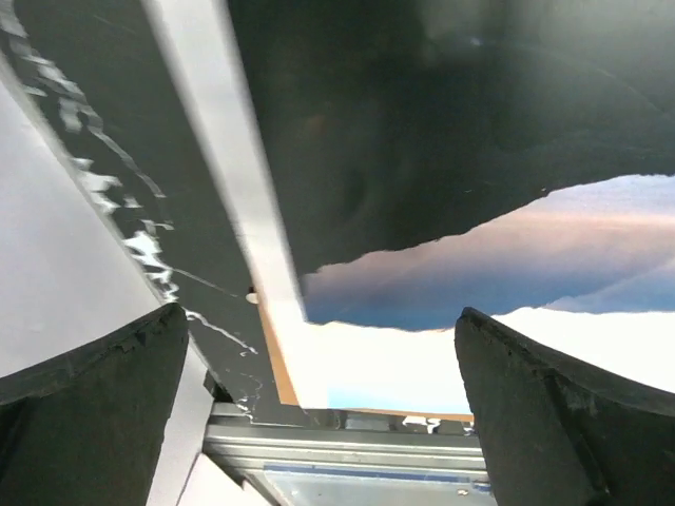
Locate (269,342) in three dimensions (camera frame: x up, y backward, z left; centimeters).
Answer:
(-4.5, -23.0, 3.5)

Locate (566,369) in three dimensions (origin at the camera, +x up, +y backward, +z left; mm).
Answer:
(-23, -90, -45)

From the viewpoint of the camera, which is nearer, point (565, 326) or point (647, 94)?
point (647, 94)

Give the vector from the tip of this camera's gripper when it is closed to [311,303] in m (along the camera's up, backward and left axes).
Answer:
(-0.003, -0.053, 0.006)

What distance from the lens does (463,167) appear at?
141 mm

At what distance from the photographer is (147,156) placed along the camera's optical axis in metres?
0.15

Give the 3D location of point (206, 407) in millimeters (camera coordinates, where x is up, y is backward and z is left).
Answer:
(-123, -357, 104)

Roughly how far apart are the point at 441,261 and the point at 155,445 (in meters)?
0.11

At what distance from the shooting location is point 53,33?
0.398 ft

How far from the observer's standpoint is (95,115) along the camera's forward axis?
0.459 ft

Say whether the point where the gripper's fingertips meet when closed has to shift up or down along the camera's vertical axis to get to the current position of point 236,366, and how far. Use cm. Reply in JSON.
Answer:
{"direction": "down", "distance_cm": 4.5}

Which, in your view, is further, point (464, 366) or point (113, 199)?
point (113, 199)

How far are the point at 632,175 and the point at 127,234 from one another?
0.18m

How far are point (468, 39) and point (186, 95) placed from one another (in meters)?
0.08

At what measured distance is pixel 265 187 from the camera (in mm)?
155

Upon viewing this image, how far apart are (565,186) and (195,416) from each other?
0.30 meters

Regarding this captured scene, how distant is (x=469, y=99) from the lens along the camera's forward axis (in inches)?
4.90

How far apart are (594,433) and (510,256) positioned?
101 mm

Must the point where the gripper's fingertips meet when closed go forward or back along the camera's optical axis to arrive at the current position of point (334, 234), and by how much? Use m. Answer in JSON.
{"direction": "forward", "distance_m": 0.020}

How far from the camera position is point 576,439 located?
7.8 centimetres

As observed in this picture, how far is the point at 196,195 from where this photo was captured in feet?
0.53

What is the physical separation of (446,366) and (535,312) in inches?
2.33

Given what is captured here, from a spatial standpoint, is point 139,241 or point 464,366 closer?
point 464,366

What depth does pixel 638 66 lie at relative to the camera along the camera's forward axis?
0.11 m

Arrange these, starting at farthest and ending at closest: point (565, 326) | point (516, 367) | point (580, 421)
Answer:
1. point (565, 326)
2. point (516, 367)
3. point (580, 421)

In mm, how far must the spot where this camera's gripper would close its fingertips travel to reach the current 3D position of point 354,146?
54

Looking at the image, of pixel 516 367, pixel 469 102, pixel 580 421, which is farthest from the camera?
pixel 469 102
